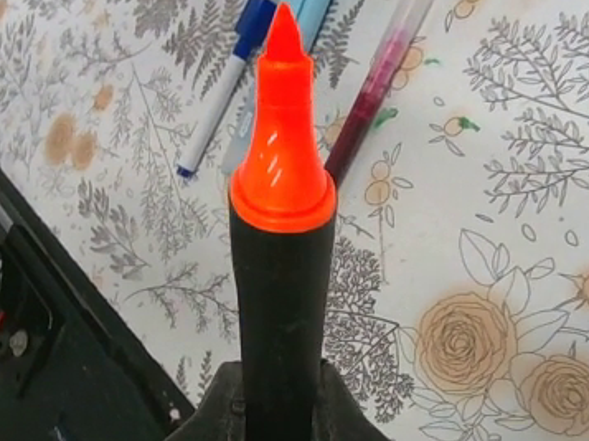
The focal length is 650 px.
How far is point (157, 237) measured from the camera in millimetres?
379

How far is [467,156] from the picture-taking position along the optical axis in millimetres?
261

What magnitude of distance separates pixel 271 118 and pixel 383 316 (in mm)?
186

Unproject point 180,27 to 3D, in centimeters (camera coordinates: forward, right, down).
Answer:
(41.8, -7.1, -11.9)

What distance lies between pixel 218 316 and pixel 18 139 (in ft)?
0.981

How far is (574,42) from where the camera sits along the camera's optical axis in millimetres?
245

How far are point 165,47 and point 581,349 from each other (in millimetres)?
313

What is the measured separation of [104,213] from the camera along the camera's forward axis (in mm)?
422

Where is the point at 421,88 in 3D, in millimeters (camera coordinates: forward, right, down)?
(285, 54, -56)

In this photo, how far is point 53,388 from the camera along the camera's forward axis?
16.34 inches

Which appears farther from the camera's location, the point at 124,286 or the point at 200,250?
the point at 124,286

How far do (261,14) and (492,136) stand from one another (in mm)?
154

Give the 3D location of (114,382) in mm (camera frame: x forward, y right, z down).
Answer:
(376, -107, 96)

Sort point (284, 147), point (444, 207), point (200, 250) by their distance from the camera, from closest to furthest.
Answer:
point (284, 147), point (444, 207), point (200, 250)

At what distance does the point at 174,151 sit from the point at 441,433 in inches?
9.17

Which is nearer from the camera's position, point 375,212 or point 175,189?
point 375,212

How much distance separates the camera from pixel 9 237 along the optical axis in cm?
50.3

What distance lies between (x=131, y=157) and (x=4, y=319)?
0.163 m

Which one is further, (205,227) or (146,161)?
(146,161)

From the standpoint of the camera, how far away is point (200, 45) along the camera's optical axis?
398mm

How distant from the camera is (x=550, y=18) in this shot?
0.833ft

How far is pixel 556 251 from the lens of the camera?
0.746ft

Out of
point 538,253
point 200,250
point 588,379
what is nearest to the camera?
point 588,379
